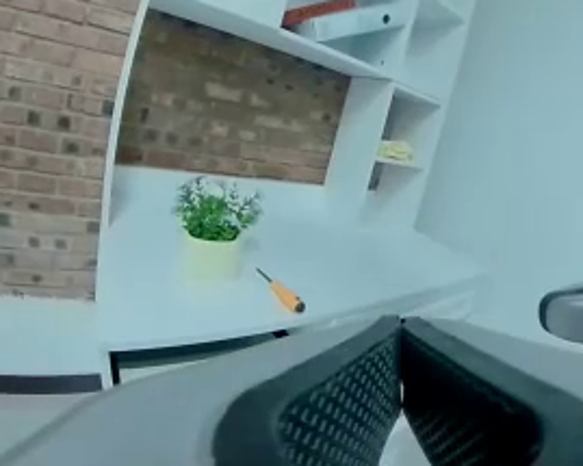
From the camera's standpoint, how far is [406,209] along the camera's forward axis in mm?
1212

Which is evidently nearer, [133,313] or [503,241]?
[133,313]

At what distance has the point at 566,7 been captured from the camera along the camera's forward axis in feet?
2.505

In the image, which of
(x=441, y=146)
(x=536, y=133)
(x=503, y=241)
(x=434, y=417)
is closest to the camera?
(x=434, y=417)

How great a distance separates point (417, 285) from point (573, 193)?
71.2cm

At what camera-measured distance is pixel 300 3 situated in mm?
885

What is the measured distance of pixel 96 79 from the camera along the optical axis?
84.3cm

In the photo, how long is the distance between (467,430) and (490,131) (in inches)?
54.51

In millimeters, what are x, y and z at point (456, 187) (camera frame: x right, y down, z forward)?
(709, -181, 1297)

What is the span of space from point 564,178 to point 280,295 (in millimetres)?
1045

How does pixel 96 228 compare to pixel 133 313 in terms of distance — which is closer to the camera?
pixel 133 313

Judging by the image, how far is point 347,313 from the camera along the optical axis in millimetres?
662

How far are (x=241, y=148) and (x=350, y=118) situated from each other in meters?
0.386

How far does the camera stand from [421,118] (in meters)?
1.111

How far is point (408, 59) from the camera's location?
3.617 feet

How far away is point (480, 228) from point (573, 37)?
879 mm

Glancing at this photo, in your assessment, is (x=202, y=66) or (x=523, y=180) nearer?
(x=202, y=66)

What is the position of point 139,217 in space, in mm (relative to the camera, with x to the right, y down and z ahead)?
(-373, -27, 830)

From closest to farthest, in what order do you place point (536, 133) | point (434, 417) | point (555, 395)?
point (555, 395), point (434, 417), point (536, 133)

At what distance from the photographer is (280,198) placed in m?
1.143

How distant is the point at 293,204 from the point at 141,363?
2.290 ft

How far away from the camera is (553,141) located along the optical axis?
2.979 feet

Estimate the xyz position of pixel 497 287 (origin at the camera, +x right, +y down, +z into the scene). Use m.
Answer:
(0.801, 0.255, 1.161)
